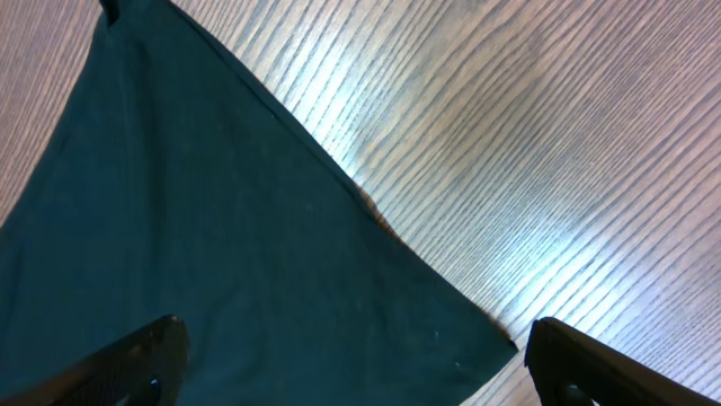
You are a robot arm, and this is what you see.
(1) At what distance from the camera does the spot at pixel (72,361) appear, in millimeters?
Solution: 354
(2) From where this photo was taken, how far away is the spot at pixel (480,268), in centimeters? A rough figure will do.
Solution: 29
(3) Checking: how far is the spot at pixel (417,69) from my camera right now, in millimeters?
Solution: 257
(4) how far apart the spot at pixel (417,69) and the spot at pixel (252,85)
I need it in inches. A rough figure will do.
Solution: 5
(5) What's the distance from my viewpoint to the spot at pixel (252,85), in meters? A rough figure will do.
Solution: 0.27
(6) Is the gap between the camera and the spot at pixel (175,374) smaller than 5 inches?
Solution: yes
